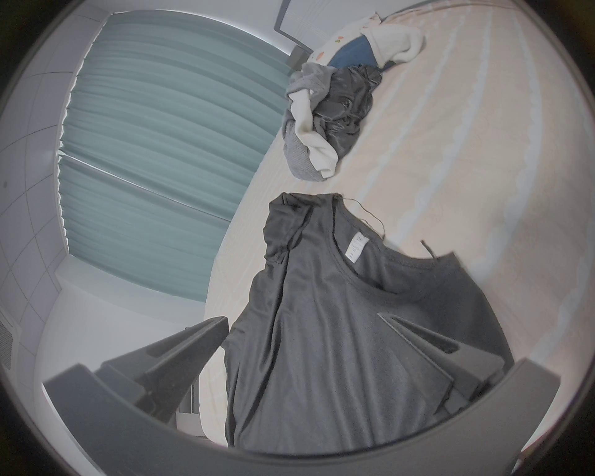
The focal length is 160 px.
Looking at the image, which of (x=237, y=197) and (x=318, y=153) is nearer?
(x=318, y=153)

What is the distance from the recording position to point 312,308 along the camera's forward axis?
196 mm

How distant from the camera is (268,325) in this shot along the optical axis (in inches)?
9.98

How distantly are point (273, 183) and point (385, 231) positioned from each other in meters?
0.50

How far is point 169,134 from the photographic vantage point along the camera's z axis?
1.04 m

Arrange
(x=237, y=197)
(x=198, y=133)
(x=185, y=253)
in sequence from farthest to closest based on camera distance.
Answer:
(x=185, y=253), (x=237, y=197), (x=198, y=133)

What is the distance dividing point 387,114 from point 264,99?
4.757 ft

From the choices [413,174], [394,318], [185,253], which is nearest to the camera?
[394,318]

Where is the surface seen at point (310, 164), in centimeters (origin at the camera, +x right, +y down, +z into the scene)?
(2.4, -13.1, 26.8)

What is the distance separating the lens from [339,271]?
18.1 centimetres

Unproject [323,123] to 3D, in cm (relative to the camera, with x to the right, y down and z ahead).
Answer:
(4.4, -19.4, 23.5)

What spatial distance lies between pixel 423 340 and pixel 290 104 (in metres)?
0.39

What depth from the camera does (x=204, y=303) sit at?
2.37 m

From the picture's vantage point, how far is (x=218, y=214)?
162.5cm

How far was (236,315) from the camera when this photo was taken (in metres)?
0.43

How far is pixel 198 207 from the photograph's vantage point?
1.51 m

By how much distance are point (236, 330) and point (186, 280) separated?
2.23 meters

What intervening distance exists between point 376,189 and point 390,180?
20 mm

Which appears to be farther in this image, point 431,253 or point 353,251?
point 353,251

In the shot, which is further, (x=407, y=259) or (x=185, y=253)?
(x=185, y=253)

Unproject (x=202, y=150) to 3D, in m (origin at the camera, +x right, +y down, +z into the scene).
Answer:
(-0.860, -0.801, 1.221)

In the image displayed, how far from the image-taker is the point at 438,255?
103 millimetres

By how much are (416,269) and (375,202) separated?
0.304 feet
